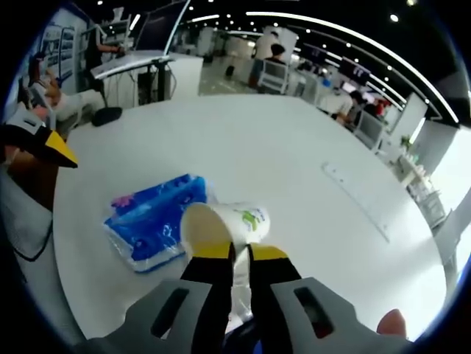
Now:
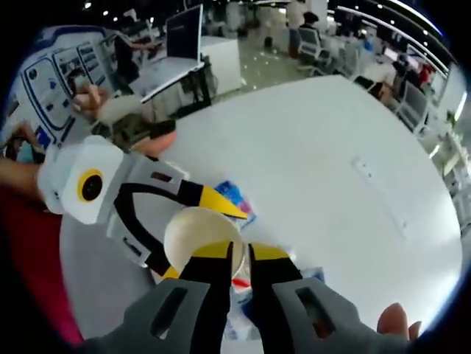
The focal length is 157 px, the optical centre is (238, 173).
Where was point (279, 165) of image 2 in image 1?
[242, 163]
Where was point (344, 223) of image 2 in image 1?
[331, 230]
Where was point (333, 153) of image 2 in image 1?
[302, 157]
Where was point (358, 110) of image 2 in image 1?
[320, 126]
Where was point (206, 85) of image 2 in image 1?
[163, 88]
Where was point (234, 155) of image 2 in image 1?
[185, 148]
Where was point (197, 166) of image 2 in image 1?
[137, 156]
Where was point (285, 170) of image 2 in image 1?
[249, 169]
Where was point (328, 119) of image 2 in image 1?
[292, 128]
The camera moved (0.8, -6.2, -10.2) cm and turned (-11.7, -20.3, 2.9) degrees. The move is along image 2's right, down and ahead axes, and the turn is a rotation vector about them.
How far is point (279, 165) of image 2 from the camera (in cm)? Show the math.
Same point in image 1: (242, 163)
Lens distortion: small
Without the rotation = (242, 163) rotated by (11.7, 20.3, -2.9) degrees = (301, 126)
Disparity in y = 126 - 165 = -39 px
Pixels from centre = 126 - 173 = -47 px
Depth = (focal length * move down - pixels from centre * move ahead) / disparity = (157 * (-6.2) - (-47) * (-10.2)) / (-39) = (-973.4 - 479.4) / (-39) = -1452.8 / (-39) = 37.3 cm
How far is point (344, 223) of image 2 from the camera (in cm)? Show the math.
Same point in image 1: (331, 230)
Lens distortion: too large to triangulate
Depth ~ 27.5 cm
